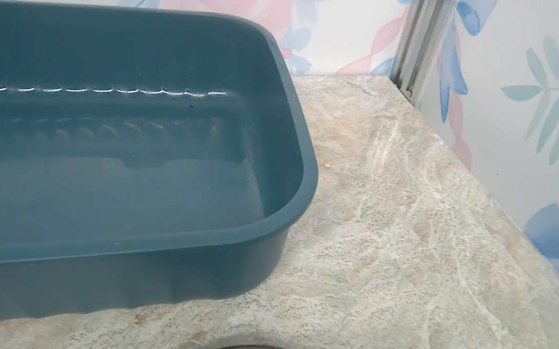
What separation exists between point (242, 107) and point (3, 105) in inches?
8.02

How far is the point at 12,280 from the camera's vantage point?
148 mm

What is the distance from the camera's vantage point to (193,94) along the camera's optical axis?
0.34m

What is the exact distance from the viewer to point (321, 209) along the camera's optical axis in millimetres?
267

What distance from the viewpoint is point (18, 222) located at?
22.6cm

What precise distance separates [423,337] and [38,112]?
0.34 m

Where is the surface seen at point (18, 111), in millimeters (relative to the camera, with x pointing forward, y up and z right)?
(312, 48, -223)

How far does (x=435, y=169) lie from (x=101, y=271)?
28.1cm

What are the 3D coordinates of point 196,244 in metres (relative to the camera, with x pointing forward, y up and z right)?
(0.149, -0.029, -0.036)

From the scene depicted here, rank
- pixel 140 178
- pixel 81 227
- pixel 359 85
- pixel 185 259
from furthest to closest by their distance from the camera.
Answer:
pixel 359 85, pixel 140 178, pixel 81 227, pixel 185 259

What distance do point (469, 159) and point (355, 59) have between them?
0.608 feet

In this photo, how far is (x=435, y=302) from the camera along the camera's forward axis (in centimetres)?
21.6

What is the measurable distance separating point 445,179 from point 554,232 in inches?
3.76

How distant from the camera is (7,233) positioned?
219 mm

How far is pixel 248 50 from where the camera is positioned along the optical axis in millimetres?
322

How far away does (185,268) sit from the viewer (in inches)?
6.44

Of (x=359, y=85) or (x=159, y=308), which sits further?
(x=359, y=85)

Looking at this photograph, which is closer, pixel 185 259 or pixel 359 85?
pixel 185 259

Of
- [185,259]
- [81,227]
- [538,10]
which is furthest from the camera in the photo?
[538,10]

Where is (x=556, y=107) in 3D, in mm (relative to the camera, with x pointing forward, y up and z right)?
(291, 50, 228)

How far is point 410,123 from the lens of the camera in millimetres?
376

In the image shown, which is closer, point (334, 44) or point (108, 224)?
point (108, 224)

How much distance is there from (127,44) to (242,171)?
14.2cm
